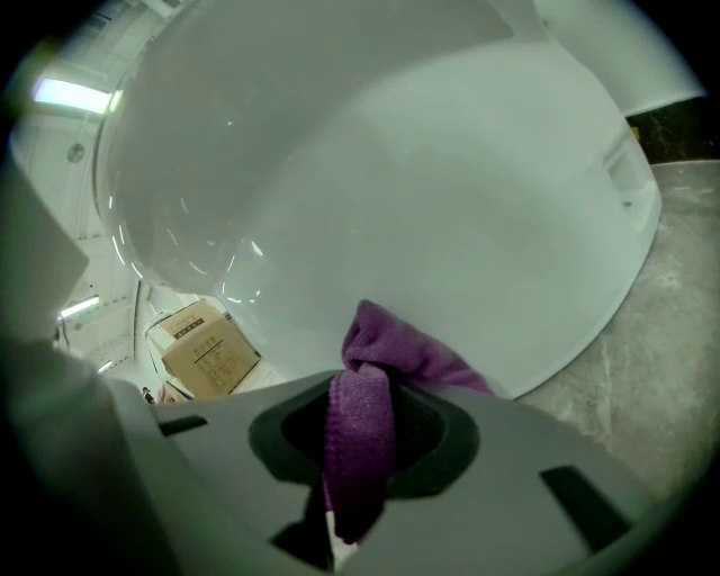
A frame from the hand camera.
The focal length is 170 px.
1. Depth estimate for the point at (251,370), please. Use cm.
104.2 cm
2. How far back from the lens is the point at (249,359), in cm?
109.0 cm
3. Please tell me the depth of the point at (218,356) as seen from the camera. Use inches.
35.1 in
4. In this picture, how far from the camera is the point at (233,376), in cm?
89.9 cm
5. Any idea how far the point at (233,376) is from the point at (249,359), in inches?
7.8 in
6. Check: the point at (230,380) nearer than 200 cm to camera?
yes
